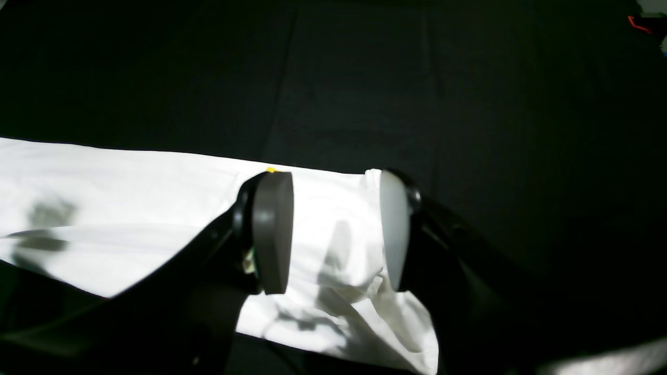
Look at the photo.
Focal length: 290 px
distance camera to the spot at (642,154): 38 cm
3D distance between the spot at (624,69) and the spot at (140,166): 72 cm
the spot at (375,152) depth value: 38 cm
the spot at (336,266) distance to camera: 27 cm
